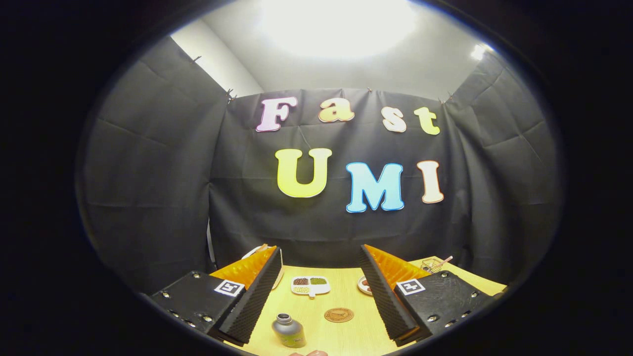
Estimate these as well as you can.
Operator: So how far away from us is the surface at (318, 151) in this picture? Reply in plain English.
Robot: Looking through the camera, the surface at (318, 151) is about 0.854 m away.
Operator: Is the surface at (363, 167) less than 1 m out from the lens? Yes or no?
Robot: yes
Operator: I want to know how far the surface at (214, 238) is from the camera. Reply in plain English.
Robot: Looking through the camera, the surface at (214, 238) is about 0.779 m away.
Operator: From this vantage point, how far off is the surface at (205, 238)? Reply in plain English.
Robot: The z-distance from the camera to the surface at (205, 238) is 0.741 m.
Operator: For this image, determine the depth of the surface at (443, 259). Reply in plain English.
Robot: The distance between the camera and the surface at (443, 259) comes out to 0.713 m.
Operator: Depth of the surface at (414, 237) from the viewer? Reply in plain English.
Robot: The depth of the surface at (414, 237) is 0.756 m.
Operator: Using depth, how far is the surface at (443, 259) from the surface at (214, 238)? Reply in plain English.
Robot: distance from the surface at (443, 259) to the surface at (214, 238) is roughly 1.453 m
